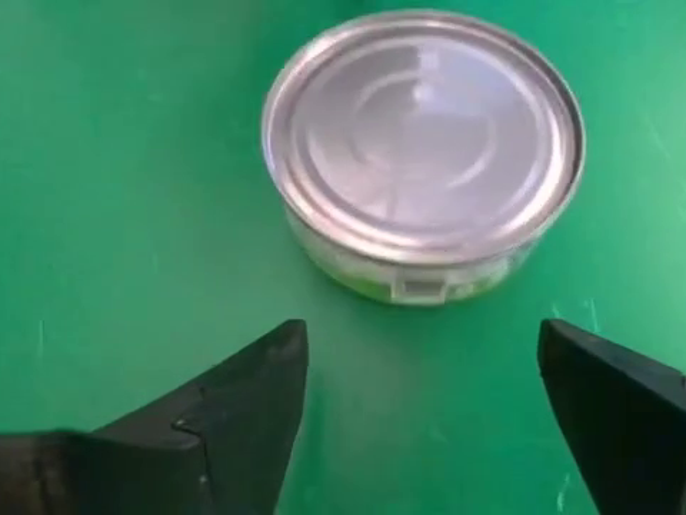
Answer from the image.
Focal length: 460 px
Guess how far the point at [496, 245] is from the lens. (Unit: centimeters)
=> 10.7 cm
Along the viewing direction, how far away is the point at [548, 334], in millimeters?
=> 97 mm
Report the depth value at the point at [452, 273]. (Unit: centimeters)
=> 11.3 cm
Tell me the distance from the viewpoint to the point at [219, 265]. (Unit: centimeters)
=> 14.4 cm
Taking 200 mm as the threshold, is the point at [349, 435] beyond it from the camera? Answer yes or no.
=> no
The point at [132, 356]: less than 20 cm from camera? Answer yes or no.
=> yes
